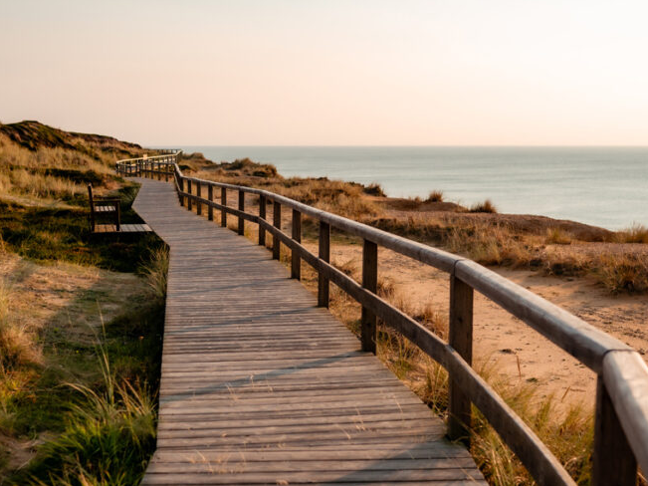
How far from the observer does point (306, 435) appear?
3779 mm

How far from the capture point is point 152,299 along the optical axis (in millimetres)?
8896

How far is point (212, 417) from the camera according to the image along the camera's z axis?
405 centimetres

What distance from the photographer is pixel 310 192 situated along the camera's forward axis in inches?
1055

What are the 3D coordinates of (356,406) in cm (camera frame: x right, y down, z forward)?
(20, 101, 425)

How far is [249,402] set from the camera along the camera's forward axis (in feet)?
14.1

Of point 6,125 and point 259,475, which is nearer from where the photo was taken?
point 259,475

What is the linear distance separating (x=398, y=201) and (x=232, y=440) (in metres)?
23.8

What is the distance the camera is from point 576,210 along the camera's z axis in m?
48.7

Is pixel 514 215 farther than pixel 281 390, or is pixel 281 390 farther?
pixel 514 215

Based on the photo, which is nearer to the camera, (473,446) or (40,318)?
(473,446)

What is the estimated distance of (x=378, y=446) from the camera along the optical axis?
3.64 metres

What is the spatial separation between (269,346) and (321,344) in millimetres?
429

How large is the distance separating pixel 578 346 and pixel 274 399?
96.5 inches

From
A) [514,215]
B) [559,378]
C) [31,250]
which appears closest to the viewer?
[559,378]

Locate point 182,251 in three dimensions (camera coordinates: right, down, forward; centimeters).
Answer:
(-230, 14, 1118)

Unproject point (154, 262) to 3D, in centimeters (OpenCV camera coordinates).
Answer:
(-269, 31, 1093)

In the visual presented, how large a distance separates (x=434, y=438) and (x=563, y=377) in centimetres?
407

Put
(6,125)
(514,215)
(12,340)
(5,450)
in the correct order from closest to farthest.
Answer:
(5,450) < (12,340) < (514,215) < (6,125)

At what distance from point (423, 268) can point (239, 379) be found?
9331 mm

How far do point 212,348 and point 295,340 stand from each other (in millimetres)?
697

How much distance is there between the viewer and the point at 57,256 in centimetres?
1093

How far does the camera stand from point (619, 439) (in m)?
2.06
